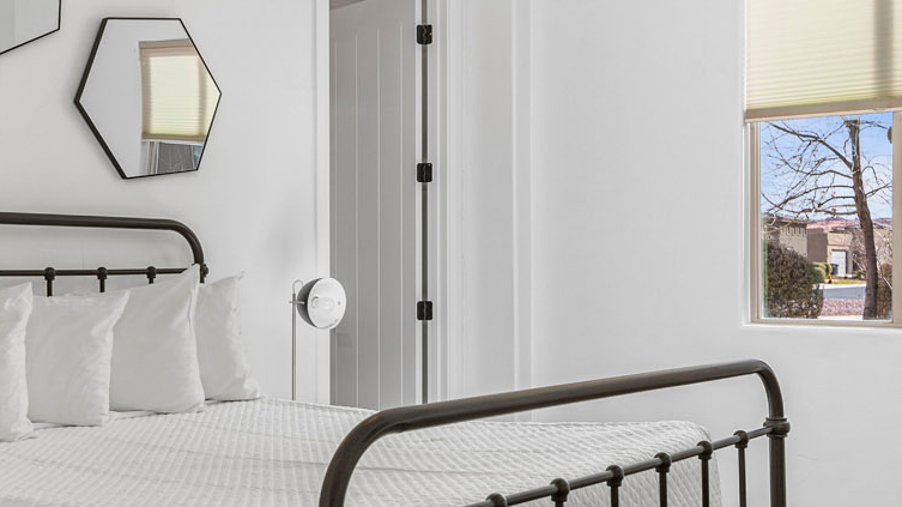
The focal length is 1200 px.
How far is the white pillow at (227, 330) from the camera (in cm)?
344.9
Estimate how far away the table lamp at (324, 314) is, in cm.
394.5
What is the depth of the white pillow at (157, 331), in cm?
321.1
